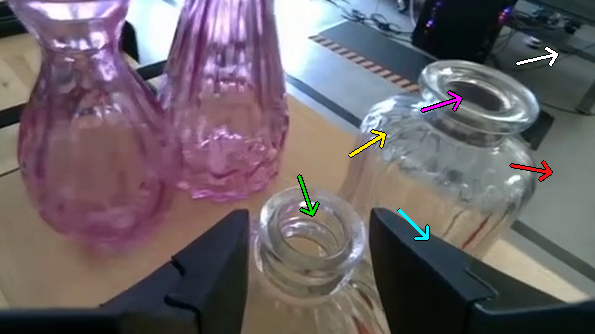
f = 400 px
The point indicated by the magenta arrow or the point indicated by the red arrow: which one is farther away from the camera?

the point indicated by the red arrow

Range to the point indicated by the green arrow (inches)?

about 4.2in

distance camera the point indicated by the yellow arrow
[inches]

about 5.3in

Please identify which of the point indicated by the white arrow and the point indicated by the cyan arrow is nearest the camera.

the point indicated by the cyan arrow

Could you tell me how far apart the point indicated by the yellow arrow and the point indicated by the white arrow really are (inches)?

about 138.3in

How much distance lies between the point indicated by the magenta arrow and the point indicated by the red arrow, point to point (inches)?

about 86.9in

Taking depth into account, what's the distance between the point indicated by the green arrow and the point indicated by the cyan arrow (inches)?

about 1.2in

